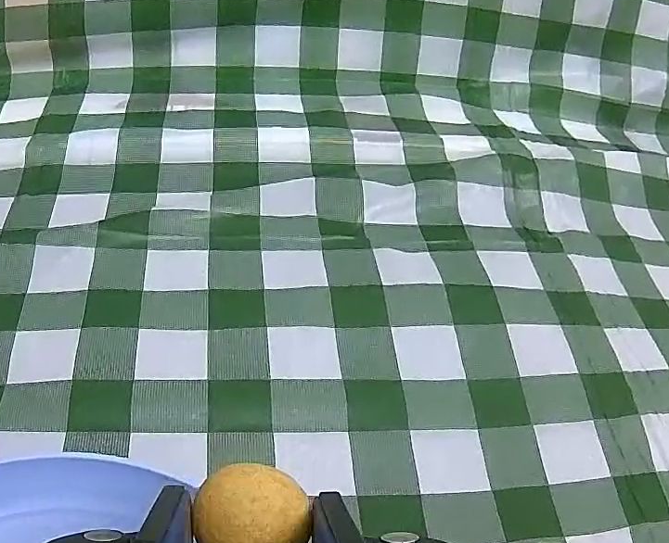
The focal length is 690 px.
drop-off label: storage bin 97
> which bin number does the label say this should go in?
it should go in storage bin 97.
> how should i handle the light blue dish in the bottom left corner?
grip it gently by the rim and keep it level so nothing on it slides off.
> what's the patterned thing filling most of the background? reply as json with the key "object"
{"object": "checkered tablecloth"}
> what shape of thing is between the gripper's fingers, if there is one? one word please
sphere
> Going by depth from the camera, is the yellow ball @ <250, 516> the nearer one relative to the spot at <40, 497>? (yes/no)
yes
